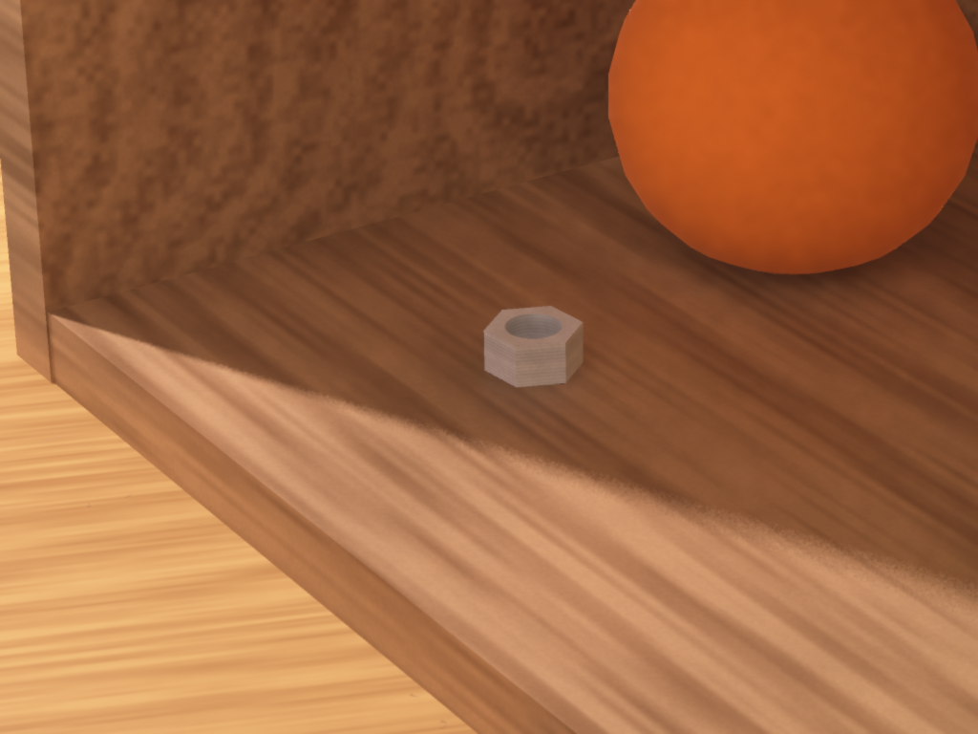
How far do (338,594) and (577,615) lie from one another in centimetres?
4.9

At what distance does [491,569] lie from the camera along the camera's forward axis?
59.4 cm

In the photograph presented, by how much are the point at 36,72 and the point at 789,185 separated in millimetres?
142

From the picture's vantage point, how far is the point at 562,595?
58.6 centimetres

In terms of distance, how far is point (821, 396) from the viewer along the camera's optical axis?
0.649 meters

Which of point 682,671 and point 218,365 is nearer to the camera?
point 682,671

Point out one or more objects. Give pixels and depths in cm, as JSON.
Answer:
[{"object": "nut", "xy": [533, 346], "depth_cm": 65.0}]

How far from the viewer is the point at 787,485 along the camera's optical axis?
61.8 centimetres

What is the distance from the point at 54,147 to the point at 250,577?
0.102m

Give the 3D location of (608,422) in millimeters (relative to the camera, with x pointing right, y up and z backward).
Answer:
(22, -10, -641)

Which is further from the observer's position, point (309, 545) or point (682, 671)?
point (309, 545)

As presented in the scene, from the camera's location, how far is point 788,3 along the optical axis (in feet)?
2.161

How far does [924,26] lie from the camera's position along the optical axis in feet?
2.179

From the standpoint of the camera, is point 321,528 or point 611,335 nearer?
point 321,528

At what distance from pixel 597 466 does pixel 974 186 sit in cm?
14.4

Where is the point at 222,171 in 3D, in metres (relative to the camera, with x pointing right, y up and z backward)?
(-0.052, 0.038, -0.697)

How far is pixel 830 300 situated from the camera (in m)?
0.685

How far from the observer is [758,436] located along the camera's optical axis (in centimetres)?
63.5
